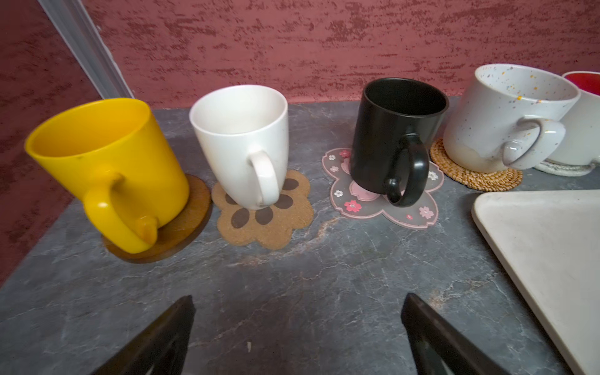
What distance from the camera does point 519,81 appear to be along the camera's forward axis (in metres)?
0.25

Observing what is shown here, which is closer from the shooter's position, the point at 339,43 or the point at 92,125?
the point at 92,125

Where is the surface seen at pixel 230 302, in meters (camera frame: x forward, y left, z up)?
(0.183, 0.058, -0.094)

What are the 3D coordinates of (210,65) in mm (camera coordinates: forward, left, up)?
(393, 162, 209)

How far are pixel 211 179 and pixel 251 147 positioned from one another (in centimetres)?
14.4

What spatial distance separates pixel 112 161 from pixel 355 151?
22.4 cm

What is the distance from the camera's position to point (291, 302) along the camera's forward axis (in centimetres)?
18.2

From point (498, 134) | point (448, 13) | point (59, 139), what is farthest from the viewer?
point (448, 13)

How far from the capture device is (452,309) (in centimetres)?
17.5

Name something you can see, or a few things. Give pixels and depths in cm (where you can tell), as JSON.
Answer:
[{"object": "brown disc", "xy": [181, 227], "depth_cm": 22.0}, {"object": "pink flower-shaped mat", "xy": [412, 211]}, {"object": "tan paw-shaped mat", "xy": [269, 227], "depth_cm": 22.3}, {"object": "woven rattan round", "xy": [477, 178], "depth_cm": 26.4}]

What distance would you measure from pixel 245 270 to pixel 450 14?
1.596ft

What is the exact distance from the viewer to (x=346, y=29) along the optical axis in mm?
364

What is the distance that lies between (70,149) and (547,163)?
53.3 cm

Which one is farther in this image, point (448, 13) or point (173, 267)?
point (448, 13)

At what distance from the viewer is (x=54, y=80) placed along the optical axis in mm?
309

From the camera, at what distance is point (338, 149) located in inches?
12.35

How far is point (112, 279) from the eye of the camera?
19.7 cm

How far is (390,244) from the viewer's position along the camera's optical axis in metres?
0.21
